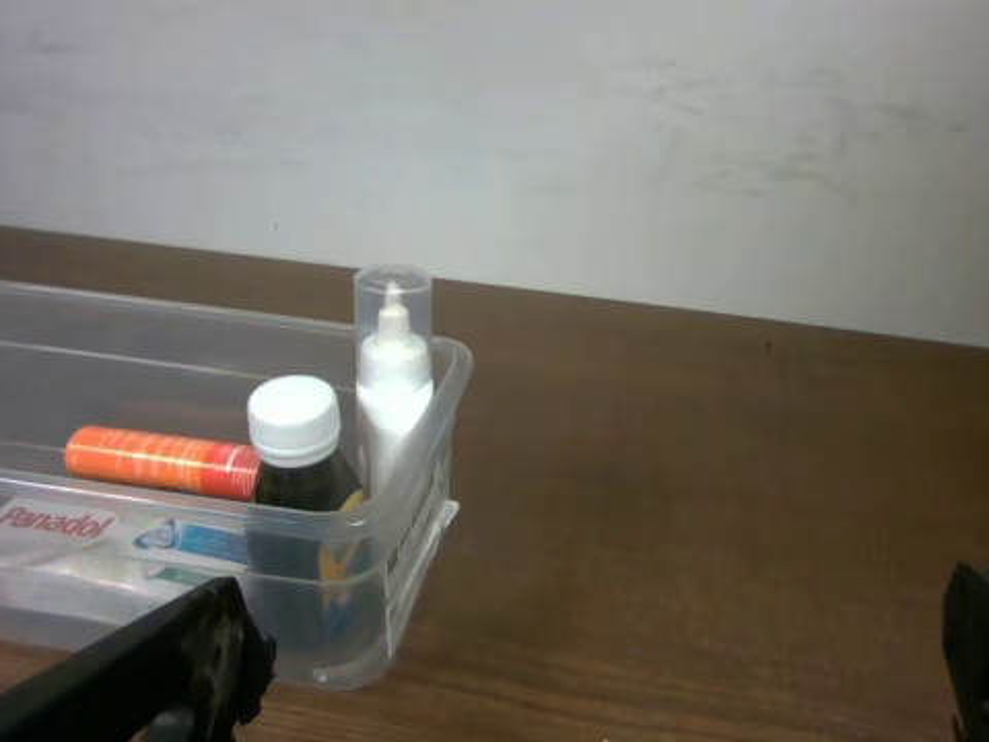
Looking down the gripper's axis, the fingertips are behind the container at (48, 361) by 24.0 cm.
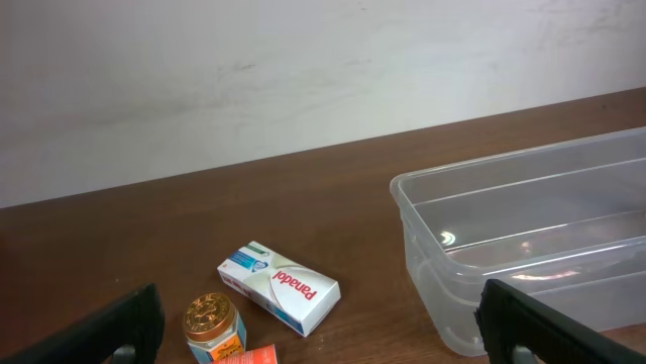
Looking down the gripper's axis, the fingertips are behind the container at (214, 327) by 9.8 cm.
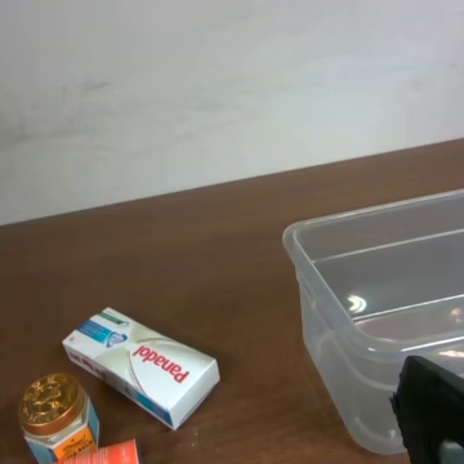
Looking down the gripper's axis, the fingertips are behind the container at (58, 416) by 9.8 cm.
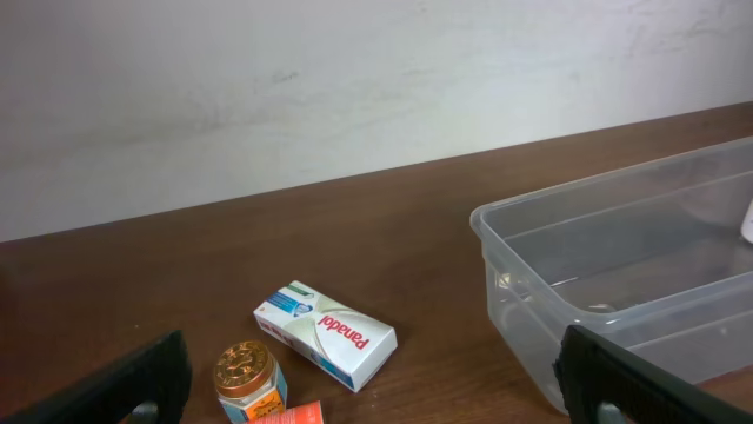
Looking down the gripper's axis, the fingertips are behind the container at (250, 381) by 9.7 cm.
